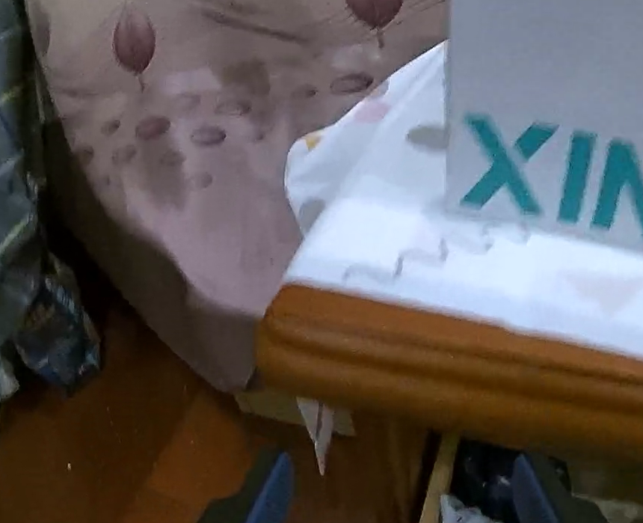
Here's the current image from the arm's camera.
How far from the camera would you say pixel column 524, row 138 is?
145 millimeters.
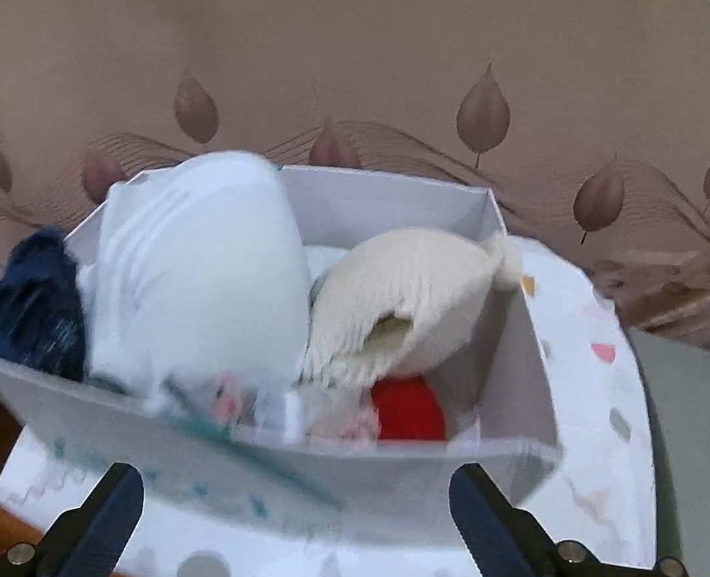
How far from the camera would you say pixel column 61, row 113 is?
357 millimeters.
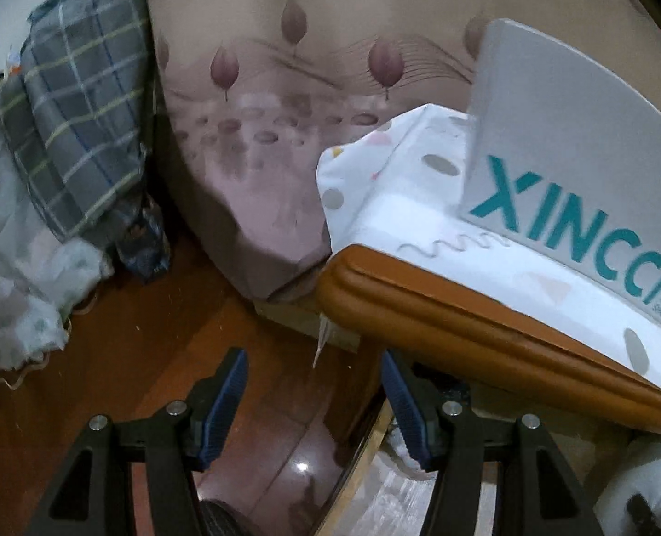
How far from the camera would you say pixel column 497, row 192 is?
128 millimeters.
